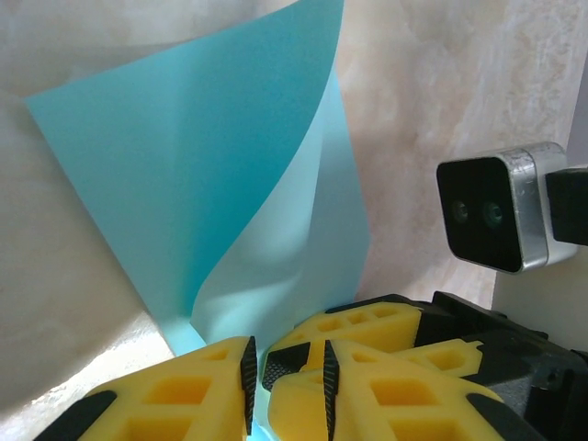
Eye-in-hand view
Euclidean distance to the paper near <205, 153> from fingertips ... 60 mm
